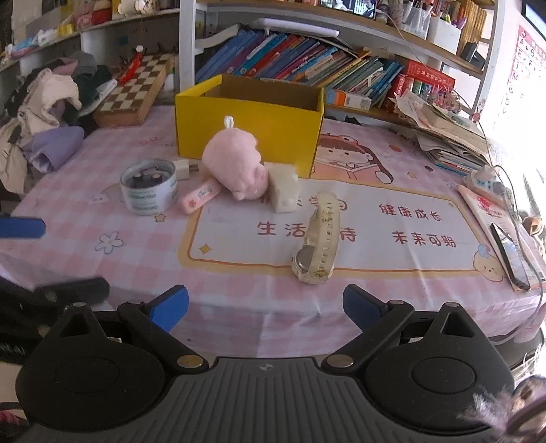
What distance separates the spot at pixel (75,155) from the camera?
16.9 in
Need depth of the spot at pixel (159,430) from the camera.
1.3 in
how much deeper in the frame is the spot at pixel (116,241) than the spot at pixel (326,276)
1.7 in
